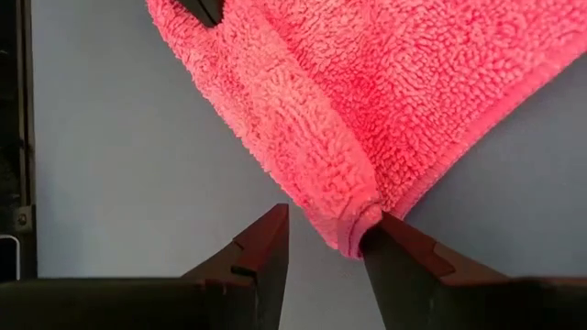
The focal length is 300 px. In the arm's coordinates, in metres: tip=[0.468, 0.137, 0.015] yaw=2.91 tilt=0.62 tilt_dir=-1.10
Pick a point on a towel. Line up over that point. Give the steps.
Towel: at (345, 55)
Going straight down, the gripper lands at: (330, 215)
Error right in the image ~ 0.007 m
Error up in the image ~ 0.064 m
Image right, in the arm's axes = (cos(yaw), sin(yaw)) = (cos(2.91), sin(2.91)) = (-0.973, 0.230)
Image up, in the arm's axes = (-sin(yaw), cos(yaw)) = (-0.230, -0.973)
Move = error right * image right + error up * image up = 0.007 * (-0.973, 0.230) + 0.064 * (-0.230, -0.973) = (-0.022, -0.061) m
New position = tip + move = (0.468, 0.137) + (-0.022, -0.061) = (0.446, 0.076) m
Length of the move = sqrt((-0.022)**2 + (-0.061)**2) = 0.065 m
Lined up before the move (within 0.02 m)? 0.065 >= 0.02, so no
